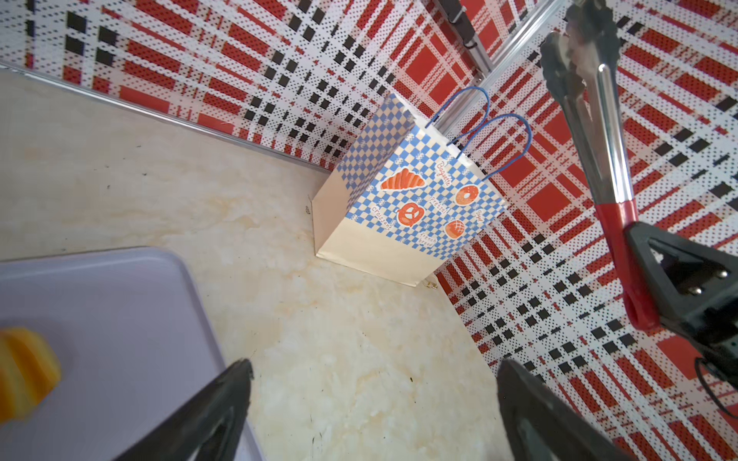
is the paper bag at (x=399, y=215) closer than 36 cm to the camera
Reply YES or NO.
NO
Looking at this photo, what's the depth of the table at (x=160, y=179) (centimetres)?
37.2 cm
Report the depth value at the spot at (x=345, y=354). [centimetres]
39.2 cm
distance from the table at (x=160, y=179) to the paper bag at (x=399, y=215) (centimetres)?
36.6 cm
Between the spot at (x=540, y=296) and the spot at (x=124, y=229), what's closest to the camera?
the spot at (x=124, y=229)
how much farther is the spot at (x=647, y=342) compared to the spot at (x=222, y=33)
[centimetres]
7.1 cm
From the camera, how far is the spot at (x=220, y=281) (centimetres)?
33.8 cm
